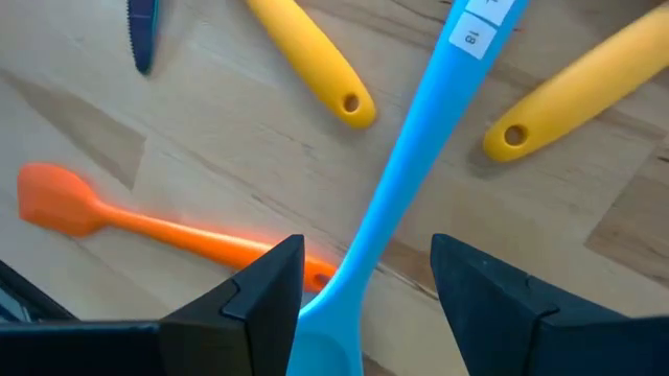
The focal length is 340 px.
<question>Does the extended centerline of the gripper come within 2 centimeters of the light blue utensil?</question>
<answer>no</answer>
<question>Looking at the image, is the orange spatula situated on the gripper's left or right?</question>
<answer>left</answer>
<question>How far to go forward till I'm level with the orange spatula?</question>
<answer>around 8.0 centimeters</answer>
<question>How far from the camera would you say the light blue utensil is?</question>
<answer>around 13.8 centimeters</answer>
